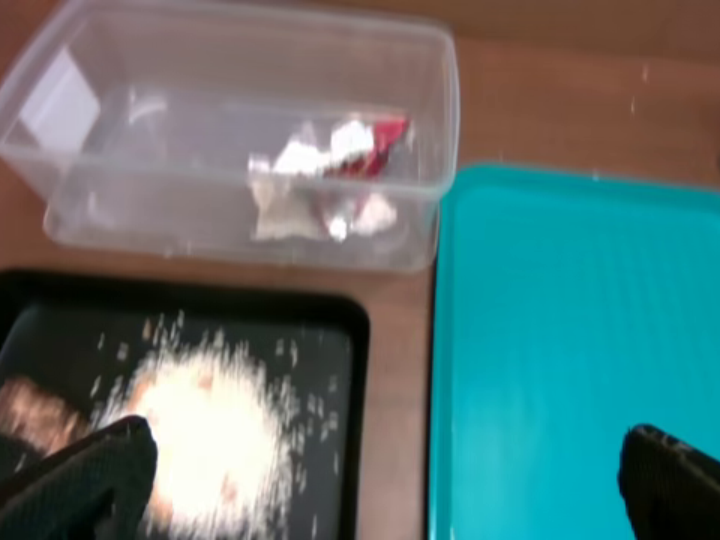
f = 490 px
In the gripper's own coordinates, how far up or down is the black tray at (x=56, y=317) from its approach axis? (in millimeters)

It's 113 millimeters down in the gripper's frame.

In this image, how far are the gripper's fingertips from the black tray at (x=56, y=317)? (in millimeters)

353 millimeters from the fingertips.

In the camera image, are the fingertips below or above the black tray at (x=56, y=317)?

In the camera image, the fingertips are below the black tray at (x=56, y=317).

